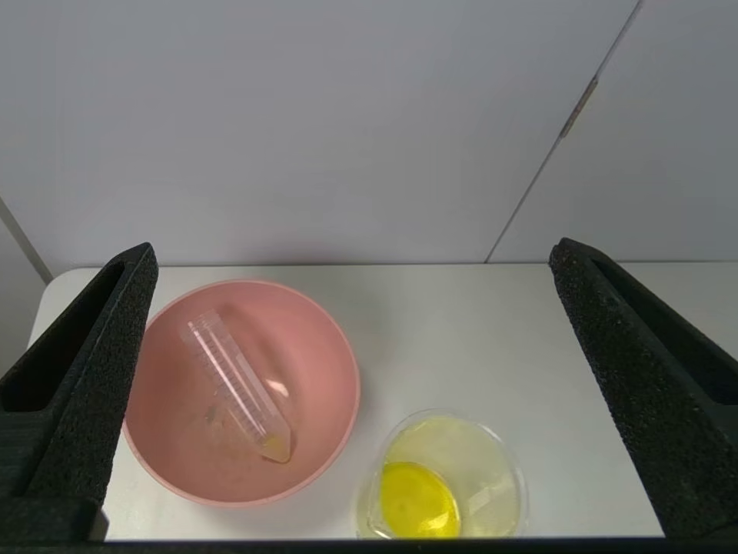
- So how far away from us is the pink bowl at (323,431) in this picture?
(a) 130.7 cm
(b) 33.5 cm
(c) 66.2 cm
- b
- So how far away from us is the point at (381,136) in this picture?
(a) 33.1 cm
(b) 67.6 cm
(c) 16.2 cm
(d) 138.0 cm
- a
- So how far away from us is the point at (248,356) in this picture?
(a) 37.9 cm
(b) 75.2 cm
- a
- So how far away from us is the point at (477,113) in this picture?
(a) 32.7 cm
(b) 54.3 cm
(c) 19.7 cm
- a
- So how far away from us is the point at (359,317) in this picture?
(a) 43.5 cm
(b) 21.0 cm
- a
